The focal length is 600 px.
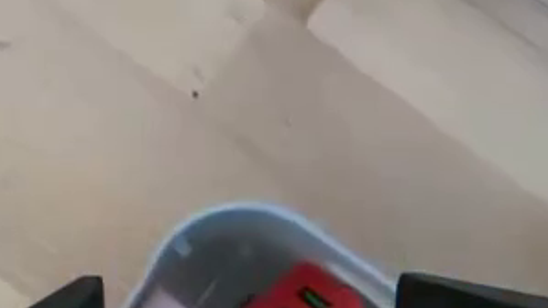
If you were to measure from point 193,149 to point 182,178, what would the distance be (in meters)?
0.01

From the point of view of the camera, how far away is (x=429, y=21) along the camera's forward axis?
23.8cm

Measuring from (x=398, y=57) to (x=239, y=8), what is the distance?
0.06 metres

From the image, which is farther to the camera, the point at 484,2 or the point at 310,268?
the point at 484,2

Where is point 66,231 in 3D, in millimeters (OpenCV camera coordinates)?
(-77, 29, 212)

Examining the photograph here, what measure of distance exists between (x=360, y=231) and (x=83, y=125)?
11.1 cm

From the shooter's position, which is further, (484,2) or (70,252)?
(484,2)

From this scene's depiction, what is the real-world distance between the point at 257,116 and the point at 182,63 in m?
0.03

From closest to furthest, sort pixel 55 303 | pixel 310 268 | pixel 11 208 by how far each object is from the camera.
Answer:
pixel 55 303, pixel 310 268, pixel 11 208

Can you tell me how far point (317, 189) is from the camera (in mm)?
227

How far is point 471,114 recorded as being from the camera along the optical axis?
0.24 m

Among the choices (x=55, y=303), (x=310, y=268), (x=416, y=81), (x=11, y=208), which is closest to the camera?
(x=55, y=303)

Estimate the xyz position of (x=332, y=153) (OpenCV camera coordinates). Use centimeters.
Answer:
(2.1, 0.0, 22.9)

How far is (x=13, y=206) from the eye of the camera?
21.0 centimetres

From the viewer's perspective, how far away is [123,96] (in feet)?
0.72

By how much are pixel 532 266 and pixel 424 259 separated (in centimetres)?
4.2

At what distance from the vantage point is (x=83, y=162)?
0.706 feet

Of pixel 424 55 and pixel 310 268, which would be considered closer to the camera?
pixel 310 268

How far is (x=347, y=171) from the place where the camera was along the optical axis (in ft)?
0.75

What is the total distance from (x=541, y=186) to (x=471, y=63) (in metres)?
0.05

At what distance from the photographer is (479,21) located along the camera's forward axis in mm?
241

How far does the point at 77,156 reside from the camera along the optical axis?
8.47 inches

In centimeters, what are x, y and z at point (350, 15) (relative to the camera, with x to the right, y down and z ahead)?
(2.8, -5.2, 23.4)
